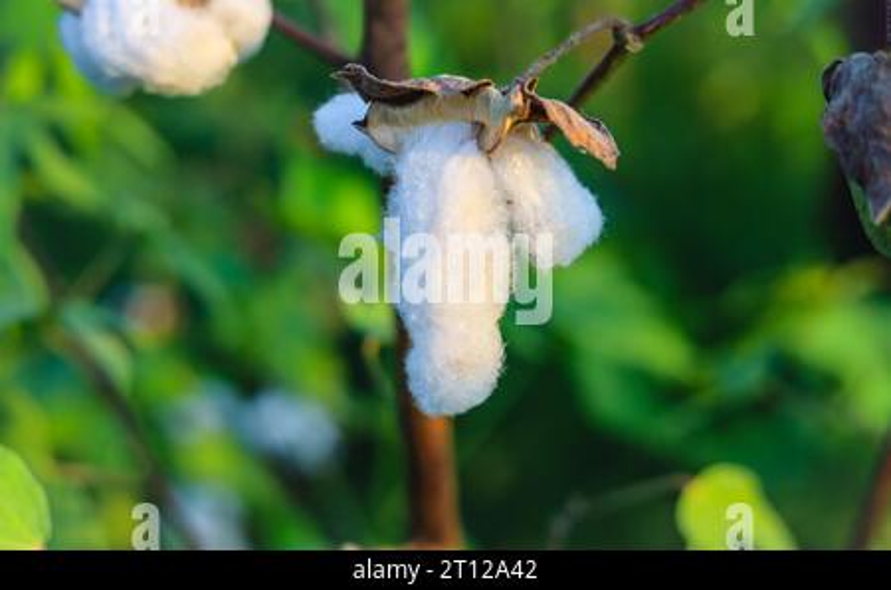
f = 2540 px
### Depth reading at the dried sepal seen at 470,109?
About 18.0 inches

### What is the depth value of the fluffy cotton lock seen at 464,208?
About 17.6 inches

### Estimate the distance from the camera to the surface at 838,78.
About 17.9 inches

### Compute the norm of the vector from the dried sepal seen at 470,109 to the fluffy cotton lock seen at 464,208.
About 0.8 inches

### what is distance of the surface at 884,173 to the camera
About 17.4 inches

